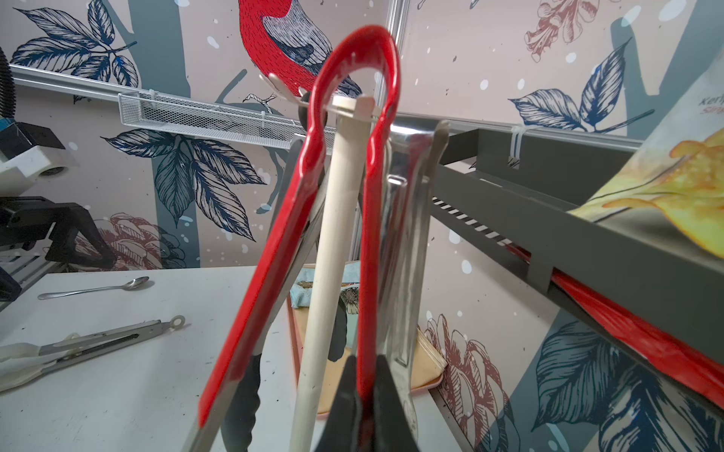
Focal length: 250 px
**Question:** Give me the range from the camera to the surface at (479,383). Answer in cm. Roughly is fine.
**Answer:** Roughly 42cm from the viewpoint.

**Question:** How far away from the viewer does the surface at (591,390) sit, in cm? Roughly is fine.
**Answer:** The camera is 29cm from the surface at (591,390).

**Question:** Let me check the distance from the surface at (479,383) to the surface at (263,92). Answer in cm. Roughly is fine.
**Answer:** About 72cm.

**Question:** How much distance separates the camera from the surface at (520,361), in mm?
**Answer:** About 365mm.

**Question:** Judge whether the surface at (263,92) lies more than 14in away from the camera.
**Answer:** yes

